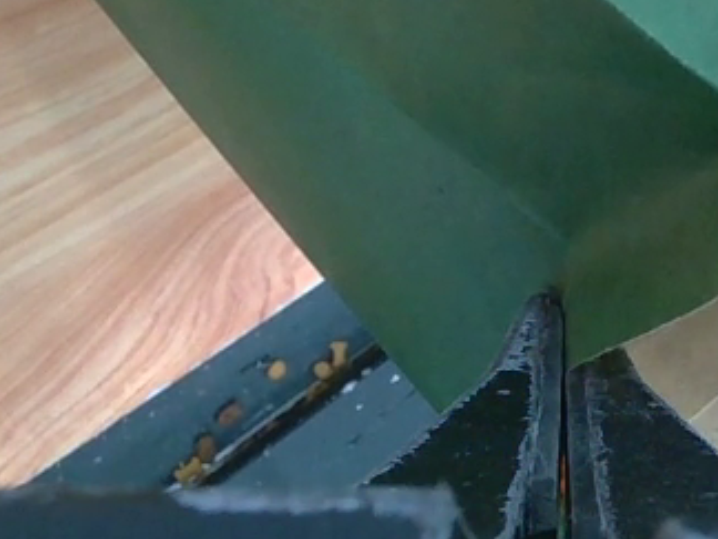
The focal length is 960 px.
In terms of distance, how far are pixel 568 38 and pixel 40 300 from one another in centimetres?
24.2

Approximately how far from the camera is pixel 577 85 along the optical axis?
106 millimetres

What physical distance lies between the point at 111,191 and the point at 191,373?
0.230 ft

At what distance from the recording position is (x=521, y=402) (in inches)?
3.82

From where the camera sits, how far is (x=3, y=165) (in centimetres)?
30.4

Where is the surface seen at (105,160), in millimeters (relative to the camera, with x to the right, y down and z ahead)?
(-75, -34, 315)

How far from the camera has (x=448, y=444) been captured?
89 millimetres

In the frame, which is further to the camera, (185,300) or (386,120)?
(185,300)

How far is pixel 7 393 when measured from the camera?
0.314 m

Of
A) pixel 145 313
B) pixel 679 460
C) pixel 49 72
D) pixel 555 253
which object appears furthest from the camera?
pixel 145 313

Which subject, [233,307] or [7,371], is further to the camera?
[233,307]

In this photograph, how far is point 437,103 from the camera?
0.444 feet

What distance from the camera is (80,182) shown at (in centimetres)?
31.3

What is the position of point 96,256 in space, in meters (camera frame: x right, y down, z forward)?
(-0.078, -0.005, 0.318)

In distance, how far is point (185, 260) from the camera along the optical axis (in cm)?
32.9

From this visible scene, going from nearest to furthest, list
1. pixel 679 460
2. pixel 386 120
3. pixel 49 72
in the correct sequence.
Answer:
pixel 679 460, pixel 386 120, pixel 49 72

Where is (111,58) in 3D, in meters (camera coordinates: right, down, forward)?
(-0.073, -0.065, 0.311)

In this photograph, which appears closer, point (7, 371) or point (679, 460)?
point (679, 460)

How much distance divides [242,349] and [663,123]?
10.69 inches

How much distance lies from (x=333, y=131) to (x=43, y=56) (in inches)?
6.43

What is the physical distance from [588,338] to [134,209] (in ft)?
0.743

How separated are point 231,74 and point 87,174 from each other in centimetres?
12.6

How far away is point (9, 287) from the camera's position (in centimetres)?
31.0
